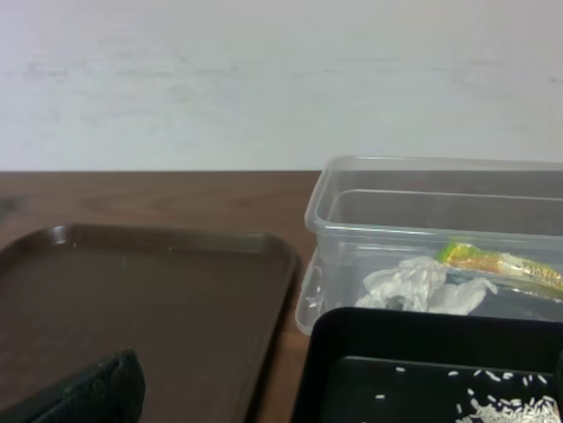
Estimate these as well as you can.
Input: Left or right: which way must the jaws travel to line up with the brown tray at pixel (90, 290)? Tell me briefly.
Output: Going by the photo, left.
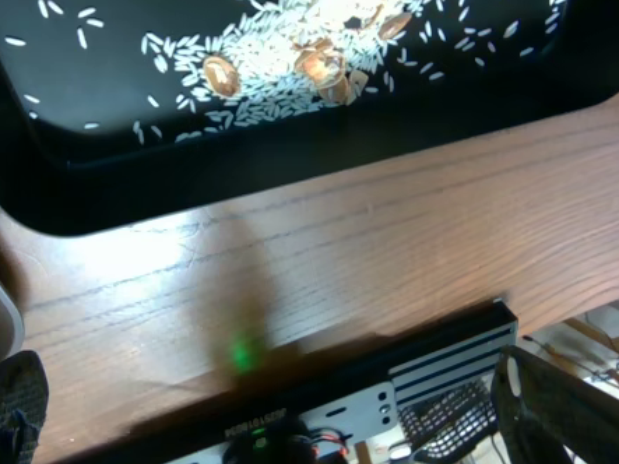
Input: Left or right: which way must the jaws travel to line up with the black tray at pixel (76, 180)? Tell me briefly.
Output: Going by the photo, left.
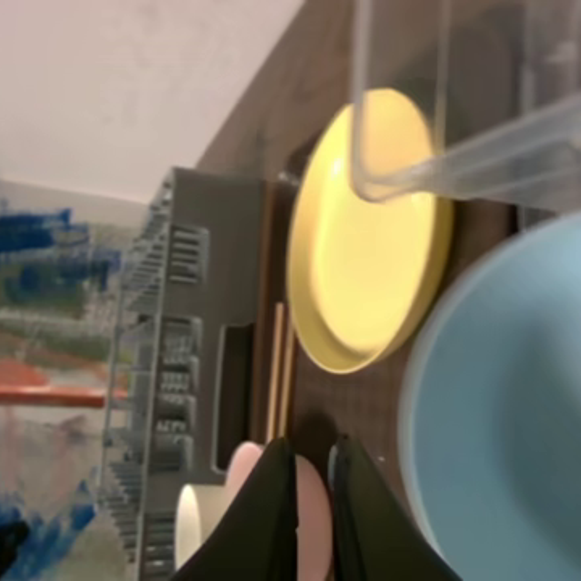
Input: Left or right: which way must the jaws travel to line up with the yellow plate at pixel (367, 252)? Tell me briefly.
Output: Going by the photo, right.
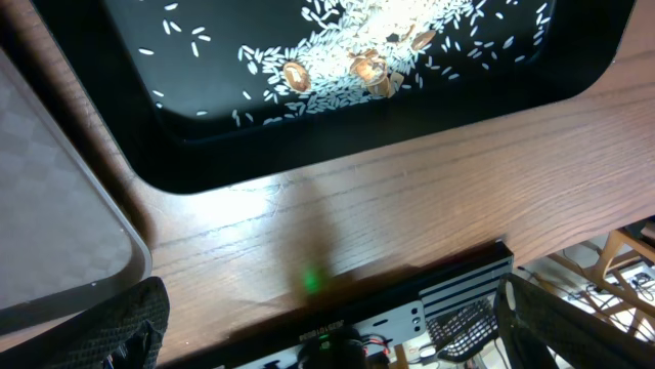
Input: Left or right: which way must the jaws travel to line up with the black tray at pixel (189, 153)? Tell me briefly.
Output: Going by the photo, left.
